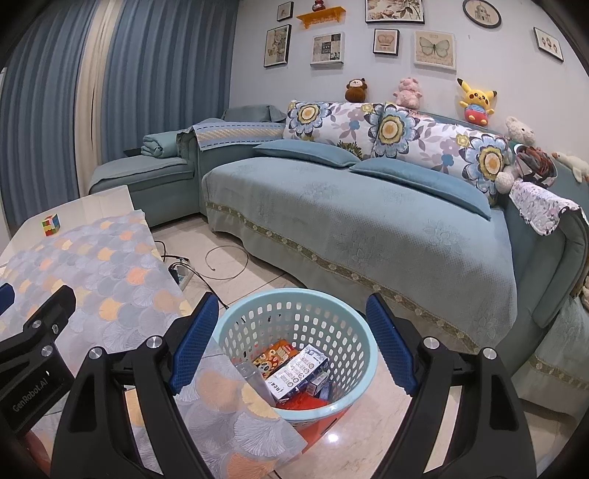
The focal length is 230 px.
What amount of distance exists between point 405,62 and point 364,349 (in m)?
1.628

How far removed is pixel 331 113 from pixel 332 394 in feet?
4.548

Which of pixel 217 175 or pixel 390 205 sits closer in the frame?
pixel 390 205

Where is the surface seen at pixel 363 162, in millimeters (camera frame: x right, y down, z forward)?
(338, -375, 1027)

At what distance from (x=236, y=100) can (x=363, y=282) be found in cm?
244.4

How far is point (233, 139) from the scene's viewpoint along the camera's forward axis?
1261mm

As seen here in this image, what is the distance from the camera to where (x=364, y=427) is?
43.4 centimetres

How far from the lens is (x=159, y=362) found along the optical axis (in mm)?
60

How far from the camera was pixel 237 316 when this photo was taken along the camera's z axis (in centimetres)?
39.3

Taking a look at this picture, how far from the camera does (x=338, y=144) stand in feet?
3.979

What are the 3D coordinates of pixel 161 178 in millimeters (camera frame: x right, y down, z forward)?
(-820, -371, 1187)

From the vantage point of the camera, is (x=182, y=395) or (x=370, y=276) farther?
(x=370, y=276)

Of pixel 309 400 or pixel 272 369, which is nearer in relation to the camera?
pixel 309 400

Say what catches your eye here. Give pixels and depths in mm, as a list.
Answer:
- pale blue basket (236, 332): 393 mm
- orange packet (274, 356): 446 mm
- white carton (297, 372): 393 mm

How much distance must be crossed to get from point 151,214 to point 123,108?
1.371 meters

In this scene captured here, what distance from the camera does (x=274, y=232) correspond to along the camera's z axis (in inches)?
36.88

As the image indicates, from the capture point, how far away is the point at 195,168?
1.337 meters

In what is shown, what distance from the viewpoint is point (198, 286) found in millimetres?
909
